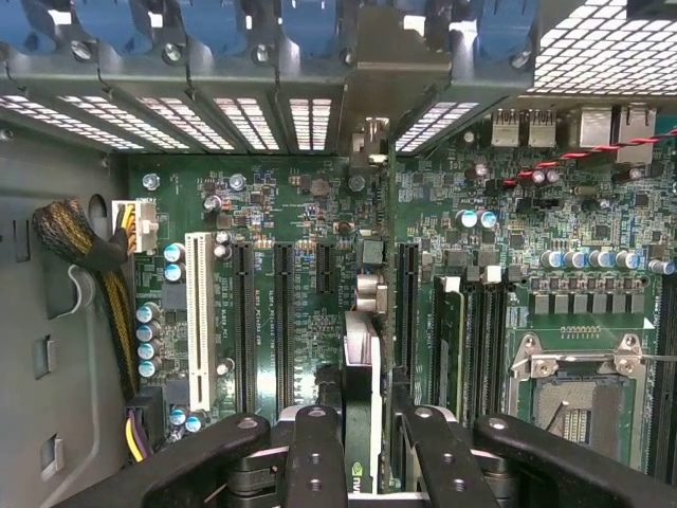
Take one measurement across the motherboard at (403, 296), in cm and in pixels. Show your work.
Actual size ≈ 27.5 cm
Edges: (134, 287), (661, 306)
Size in the image = √((661 - 134)² + (306 - 287)²) = 527 px
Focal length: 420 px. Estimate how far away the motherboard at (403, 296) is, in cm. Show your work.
Distance from the camera = focal length × actual size / size in the image = 420 × 27.5 / 527 = 21.9 cm
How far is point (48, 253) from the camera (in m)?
0.151
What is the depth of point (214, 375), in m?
0.207
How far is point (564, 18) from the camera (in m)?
0.107
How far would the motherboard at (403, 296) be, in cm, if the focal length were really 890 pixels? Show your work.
Distance from the camera = focal length × actual size / size in the image = 890 × 27.5 / 527 = 46.4 cm
